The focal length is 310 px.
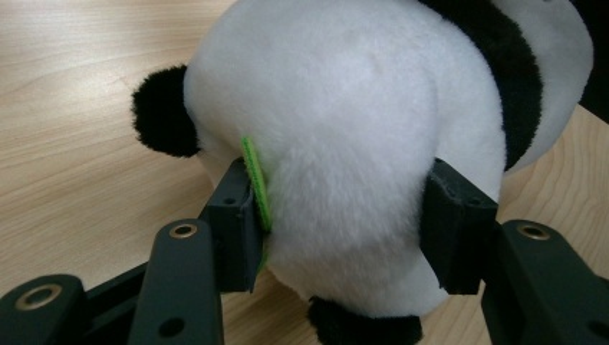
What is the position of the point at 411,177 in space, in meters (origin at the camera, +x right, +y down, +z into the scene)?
(0.027, 0.001, 0.080)

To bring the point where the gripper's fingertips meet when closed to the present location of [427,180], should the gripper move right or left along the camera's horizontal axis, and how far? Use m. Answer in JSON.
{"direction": "right", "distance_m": 0.022}

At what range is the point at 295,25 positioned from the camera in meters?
0.088

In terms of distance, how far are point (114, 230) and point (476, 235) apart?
5.57 inches

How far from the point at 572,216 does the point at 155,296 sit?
318 mm

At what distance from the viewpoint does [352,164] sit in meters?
0.078

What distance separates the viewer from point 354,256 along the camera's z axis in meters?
0.081

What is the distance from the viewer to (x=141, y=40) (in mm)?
222

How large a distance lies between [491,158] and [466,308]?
106mm

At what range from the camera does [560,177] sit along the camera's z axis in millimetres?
285

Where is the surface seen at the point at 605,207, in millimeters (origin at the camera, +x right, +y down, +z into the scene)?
(269, 31, 277)

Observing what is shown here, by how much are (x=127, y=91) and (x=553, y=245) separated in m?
0.213

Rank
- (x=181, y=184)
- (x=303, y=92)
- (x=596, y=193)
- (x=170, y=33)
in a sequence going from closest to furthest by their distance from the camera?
(x=303, y=92) → (x=181, y=184) → (x=170, y=33) → (x=596, y=193)

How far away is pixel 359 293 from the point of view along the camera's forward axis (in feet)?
0.282

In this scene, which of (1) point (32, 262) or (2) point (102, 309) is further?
(1) point (32, 262)

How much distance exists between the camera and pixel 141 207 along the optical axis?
0.148 metres

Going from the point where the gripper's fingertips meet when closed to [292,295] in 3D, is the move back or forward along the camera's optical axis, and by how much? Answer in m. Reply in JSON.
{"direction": "forward", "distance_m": 0.033}

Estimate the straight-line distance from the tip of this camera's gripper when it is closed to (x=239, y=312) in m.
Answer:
0.072

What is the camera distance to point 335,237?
0.262ft

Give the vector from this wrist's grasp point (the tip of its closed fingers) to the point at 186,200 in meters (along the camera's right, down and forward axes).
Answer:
(-0.070, 0.012, 0.046)

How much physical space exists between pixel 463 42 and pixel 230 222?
9.9 centimetres

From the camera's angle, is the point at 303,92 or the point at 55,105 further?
the point at 55,105

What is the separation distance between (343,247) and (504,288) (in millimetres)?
35

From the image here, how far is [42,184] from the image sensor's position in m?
0.140

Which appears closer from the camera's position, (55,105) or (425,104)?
(425,104)

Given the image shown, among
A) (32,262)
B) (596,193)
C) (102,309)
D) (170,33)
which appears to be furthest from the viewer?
(596,193)

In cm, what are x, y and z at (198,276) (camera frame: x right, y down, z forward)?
(-1.9, 1.8, 5.5)
